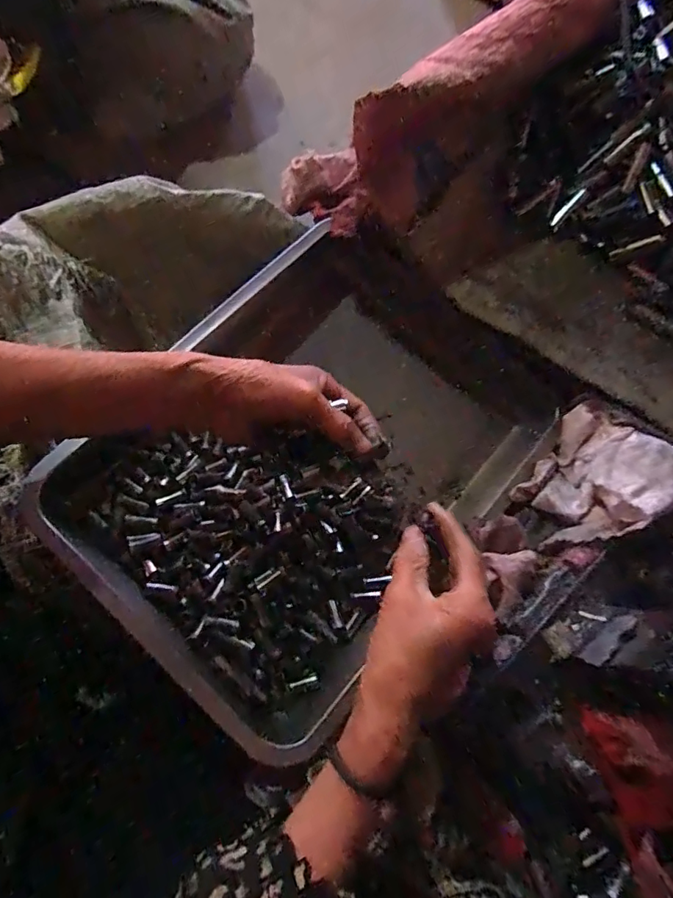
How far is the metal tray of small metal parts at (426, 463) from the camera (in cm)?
41.5
